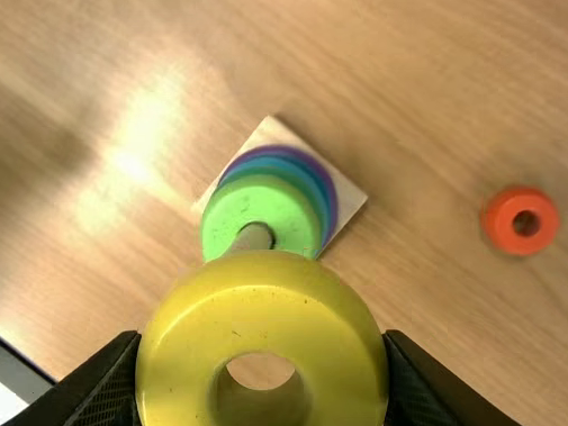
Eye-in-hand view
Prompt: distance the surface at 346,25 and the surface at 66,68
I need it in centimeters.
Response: 19.6 centimeters

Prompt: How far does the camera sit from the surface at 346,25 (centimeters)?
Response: 28.1 centimeters

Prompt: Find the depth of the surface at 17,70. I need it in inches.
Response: 11.8 inches

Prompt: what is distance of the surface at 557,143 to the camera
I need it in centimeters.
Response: 28.6 centimeters

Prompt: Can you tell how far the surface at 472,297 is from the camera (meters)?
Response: 0.310 meters

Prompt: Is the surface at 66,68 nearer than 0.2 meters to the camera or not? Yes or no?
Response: no

